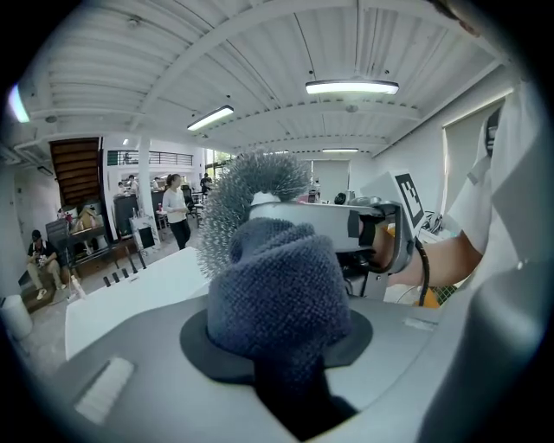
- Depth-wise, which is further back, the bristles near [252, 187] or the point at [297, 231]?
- Probably the bristles near [252, 187].
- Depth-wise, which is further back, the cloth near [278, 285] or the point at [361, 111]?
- Probably the point at [361, 111].
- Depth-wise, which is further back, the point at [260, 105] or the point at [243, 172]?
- Probably the point at [260, 105].
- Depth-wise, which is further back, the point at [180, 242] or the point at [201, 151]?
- Probably the point at [201, 151].
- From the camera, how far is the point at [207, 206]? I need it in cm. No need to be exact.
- 10 cm.
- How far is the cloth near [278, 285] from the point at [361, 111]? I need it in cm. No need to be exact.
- approx 297 cm
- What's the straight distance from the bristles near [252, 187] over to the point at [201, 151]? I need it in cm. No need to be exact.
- Roughly 621 cm in a straight line.
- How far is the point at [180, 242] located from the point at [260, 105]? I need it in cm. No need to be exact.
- I'd say 282 cm.
